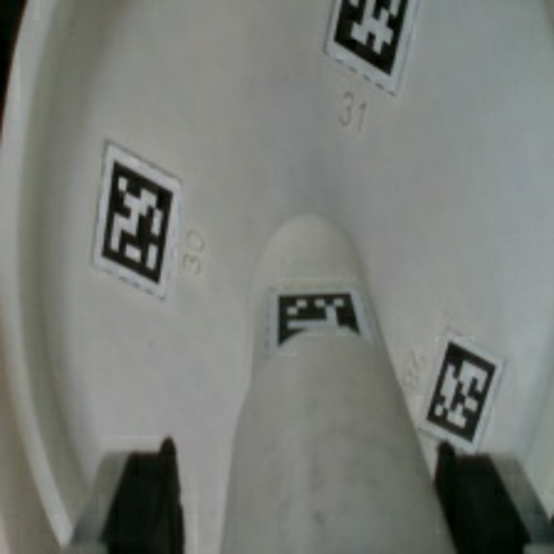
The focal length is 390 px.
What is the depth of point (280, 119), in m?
0.131
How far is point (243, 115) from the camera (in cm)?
13.0
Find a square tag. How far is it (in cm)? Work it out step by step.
Location: (137, 228)
Edges: (100, 216), (176, 224)
Size in pixels = √((176 − 100)² + (224 − 216)²) = 76 px
Real size ≈ 2.6 cm
Distance from the camera = focal length × real size / size in pixels = 390 × 2.6 / 76 = 13.3 cm
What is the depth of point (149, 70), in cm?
12.7
